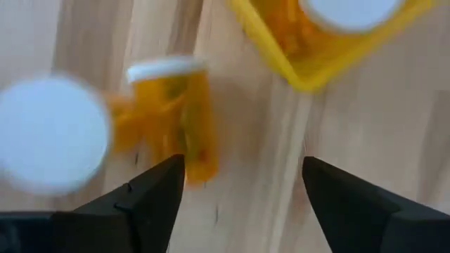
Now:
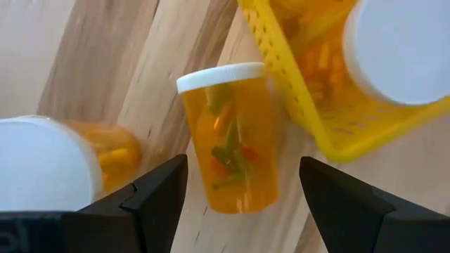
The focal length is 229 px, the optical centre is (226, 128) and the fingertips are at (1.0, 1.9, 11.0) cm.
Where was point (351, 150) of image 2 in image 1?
[318, 78]
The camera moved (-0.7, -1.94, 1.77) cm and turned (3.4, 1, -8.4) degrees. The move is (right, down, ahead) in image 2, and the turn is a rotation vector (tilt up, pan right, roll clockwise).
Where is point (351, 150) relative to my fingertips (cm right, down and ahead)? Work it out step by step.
In image 1: (318, 78)
Lens distortion: small
With the camera's turn undone = (318, 78) rotated by (-3.4, -1, 8.4) degrees = (318, 106)
Parallax in y = 106 - 150 = -44 px
Pixels from centre = 106 - 128 = -22 px
Depth = (focal length × move down - pixels from centre × move ahead) / parallax = (229 × (-1.94) - (-22) × 1.77) / (-44) = (-444.26 - (-38.94)) / (-44) = -405.32 / (-44) = 9.2 cm
Right of the camera = (x - centre x) × depth / focal length = (351 - 226) × 9.2 / 229 = 5.0 cm
Down from the camera = (y - centre y) × depth / focal length = (150 - 128) × 9.2 / 229 = 0.9 cm
Offset = (right, down, depth) - fingertips = (5.0, 0.9, 9.2) - (1.0, 1.9, 11.0) = (4.0, -1.0, -1.8) cm
Between the fingers? maybe
